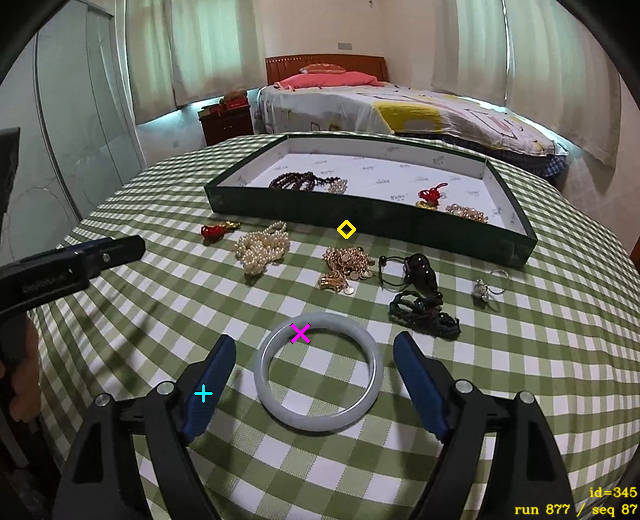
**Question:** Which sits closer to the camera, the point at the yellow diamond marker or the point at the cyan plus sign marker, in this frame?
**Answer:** The point at the cyan plus sign marker

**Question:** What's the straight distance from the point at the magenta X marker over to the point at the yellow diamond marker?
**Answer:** 10.8 centimetres

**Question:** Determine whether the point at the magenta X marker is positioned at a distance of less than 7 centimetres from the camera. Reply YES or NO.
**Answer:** NO

